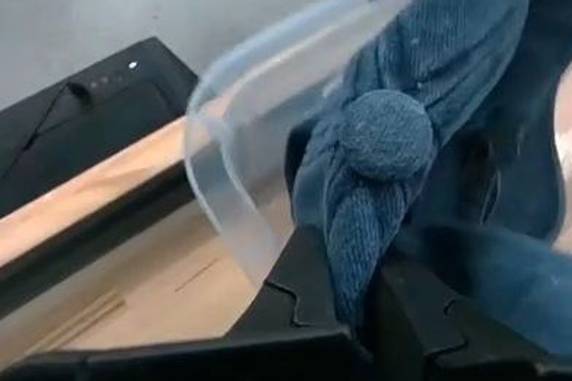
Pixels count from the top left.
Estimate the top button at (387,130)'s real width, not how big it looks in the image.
0.017 meters

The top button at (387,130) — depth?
0.086 meters

